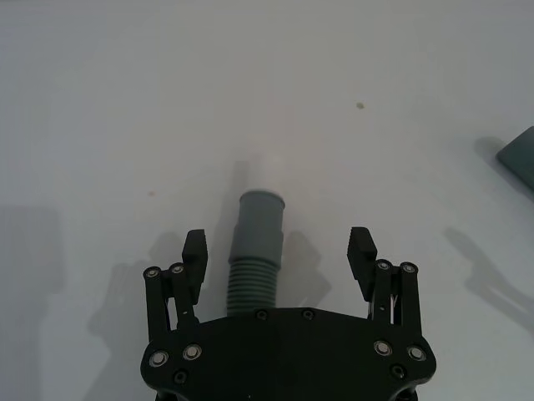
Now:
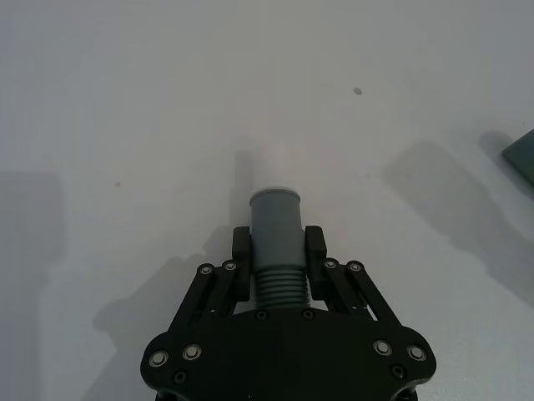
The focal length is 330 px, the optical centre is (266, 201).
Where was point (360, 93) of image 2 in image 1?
[362, 107]
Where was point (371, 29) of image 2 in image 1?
[368, 54]
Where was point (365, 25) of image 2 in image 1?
[363, 51]
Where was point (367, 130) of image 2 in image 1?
[370, 139]
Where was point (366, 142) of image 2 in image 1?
[370, 149]
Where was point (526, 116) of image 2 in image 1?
[513, 122]
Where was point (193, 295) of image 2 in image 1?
on the gripper
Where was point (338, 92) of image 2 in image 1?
[342, 108]
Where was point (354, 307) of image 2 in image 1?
on the gripper
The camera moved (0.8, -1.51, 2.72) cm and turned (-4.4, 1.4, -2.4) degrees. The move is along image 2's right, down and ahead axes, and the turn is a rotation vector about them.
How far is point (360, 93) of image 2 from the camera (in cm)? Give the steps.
Same point in image 1: (362, 107)
Lens distortion: small
Without the rotation = (362, 107) rotated by (4.4, -1.4, 2.4) degrees = (360, 84)
Shift in y = 84 − 93 = -9 px, too small to triangulate
Depth ≈ 22.0 cm
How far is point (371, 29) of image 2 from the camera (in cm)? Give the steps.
Same point in image 1: (368, 54)
Lens distortion: small
Without the rotation = (368, 54) rotated by (4.4, -1.4, 2.4) degrees = (370, 28)
Shift in x = 370 − 371 = -1 px, too small to triangulate
Depth ≈ 24.2 cm
